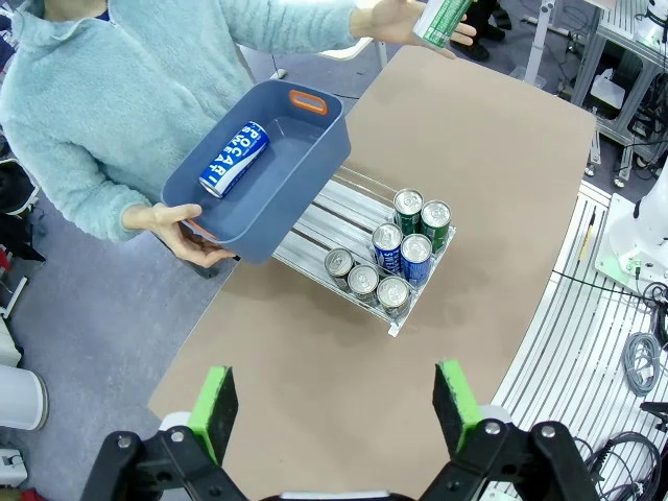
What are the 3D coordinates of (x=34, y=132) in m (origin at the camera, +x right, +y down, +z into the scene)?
(-0.513, -0.208, 0.470)

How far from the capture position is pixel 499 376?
62.9 centimetres

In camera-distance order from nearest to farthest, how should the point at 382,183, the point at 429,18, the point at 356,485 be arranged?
the point at 429,18
the point at 356,485
the point at 382,183

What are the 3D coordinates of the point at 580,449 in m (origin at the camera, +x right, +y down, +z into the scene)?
(0.554, 0.442, 0.637)

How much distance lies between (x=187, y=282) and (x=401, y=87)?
1454 millimetres

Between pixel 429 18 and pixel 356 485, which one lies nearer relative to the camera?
pixel 429 18

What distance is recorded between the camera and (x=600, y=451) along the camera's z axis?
0.61m

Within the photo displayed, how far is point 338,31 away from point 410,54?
45.6 cm

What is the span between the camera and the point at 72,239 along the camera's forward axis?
84.38 inches

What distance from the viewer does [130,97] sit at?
1.813 feet

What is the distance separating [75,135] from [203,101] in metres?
0.26

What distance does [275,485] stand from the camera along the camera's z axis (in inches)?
24.61

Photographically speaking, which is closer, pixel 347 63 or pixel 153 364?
pixel 153 364

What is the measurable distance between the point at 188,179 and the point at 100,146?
0.19 m

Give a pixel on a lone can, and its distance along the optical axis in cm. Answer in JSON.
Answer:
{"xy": [232, 159], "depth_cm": 61.2}

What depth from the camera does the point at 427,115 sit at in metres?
0.87

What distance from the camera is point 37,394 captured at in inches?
63.88

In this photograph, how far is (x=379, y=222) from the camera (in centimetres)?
78.1
